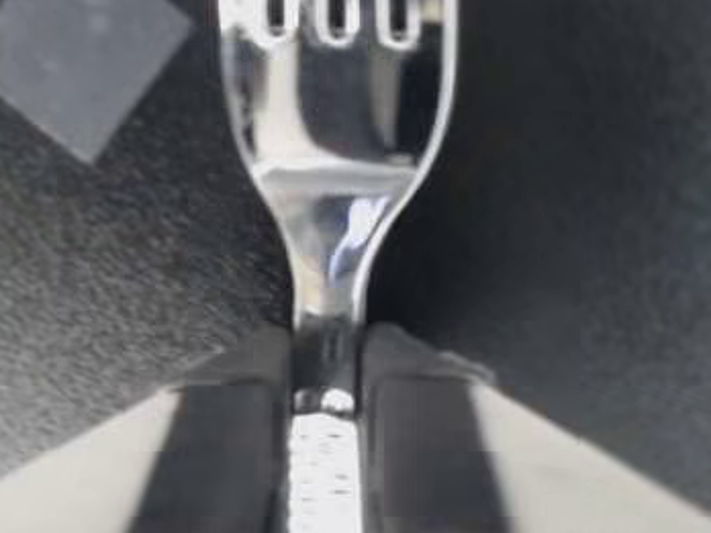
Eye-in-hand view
Q1. Find the fork and give the pixel.
A1. (329,90)

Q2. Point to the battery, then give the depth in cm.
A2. I can't see the battery here.

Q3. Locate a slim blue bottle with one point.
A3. I can't answer that: there isn't a slim blue bottle in the photo.

